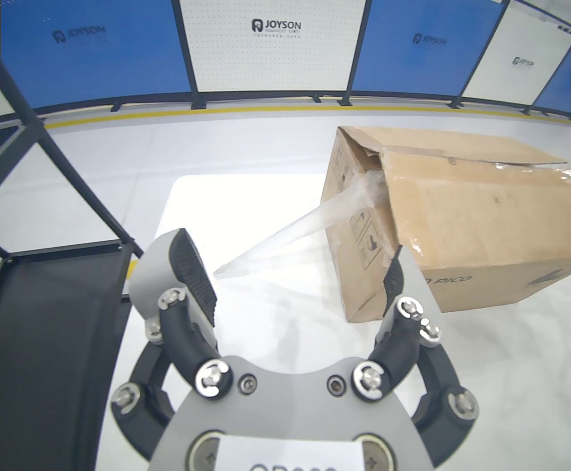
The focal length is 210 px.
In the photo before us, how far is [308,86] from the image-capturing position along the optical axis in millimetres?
1988

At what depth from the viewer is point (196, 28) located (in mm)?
1499

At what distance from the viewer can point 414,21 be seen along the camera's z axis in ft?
5.480

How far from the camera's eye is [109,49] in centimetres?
146.8

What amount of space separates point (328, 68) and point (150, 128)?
164.6 centimetres

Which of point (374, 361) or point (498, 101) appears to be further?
point (498, 101)

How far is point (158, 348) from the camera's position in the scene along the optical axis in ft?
0.257

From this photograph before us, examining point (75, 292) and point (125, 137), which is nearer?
point (75, 292)

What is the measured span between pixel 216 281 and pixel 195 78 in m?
2.141

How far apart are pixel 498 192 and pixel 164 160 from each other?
169.0 cm

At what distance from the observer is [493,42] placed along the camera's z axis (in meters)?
1.831

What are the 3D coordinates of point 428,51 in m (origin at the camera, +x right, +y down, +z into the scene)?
(1.323, -1.760, 1.876)

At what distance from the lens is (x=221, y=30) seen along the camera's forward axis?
1.539m

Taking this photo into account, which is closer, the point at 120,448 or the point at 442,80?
the point at 120,448

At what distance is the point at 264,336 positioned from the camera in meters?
0.284

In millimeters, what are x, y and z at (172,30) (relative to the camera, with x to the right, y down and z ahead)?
(-868, -1535, 1470)

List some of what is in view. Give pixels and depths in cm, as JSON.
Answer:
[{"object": "box", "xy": [451, 210], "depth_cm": 19.7}]

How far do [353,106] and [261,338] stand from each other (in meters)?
2.360
